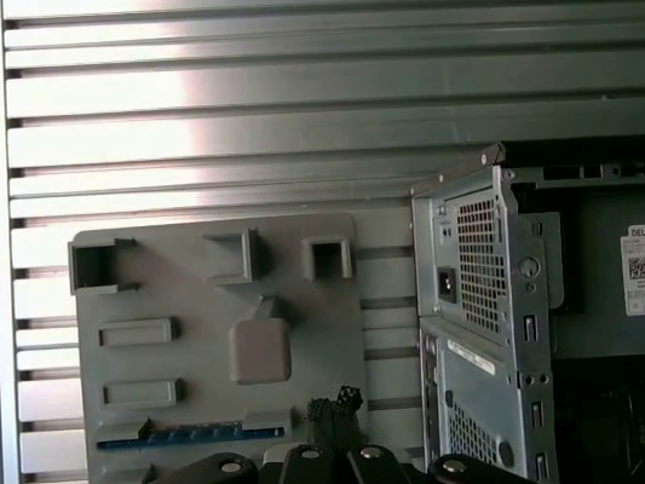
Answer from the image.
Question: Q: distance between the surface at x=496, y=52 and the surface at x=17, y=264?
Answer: 0.419m

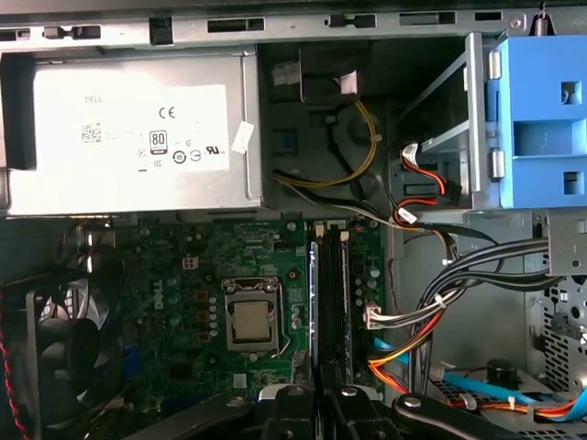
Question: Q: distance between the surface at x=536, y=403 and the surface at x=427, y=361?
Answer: 0.079m

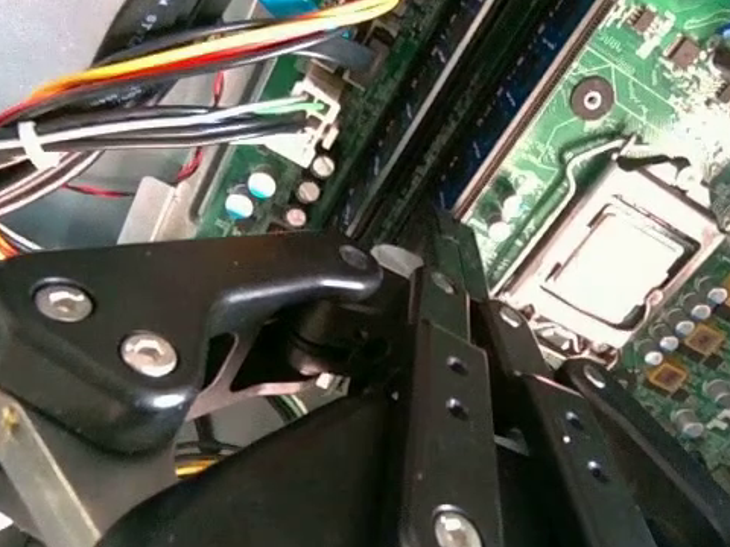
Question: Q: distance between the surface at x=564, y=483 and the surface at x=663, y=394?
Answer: 0.159m

